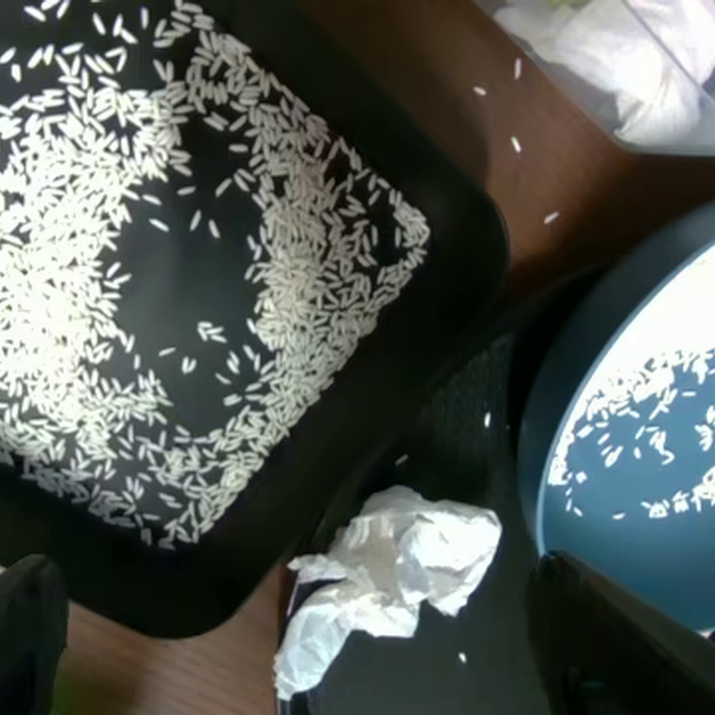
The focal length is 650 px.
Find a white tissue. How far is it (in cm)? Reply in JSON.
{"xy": [410, 555], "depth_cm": 24.8}
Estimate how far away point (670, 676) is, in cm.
6.2
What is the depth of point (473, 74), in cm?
23.5
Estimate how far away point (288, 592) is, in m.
0.276
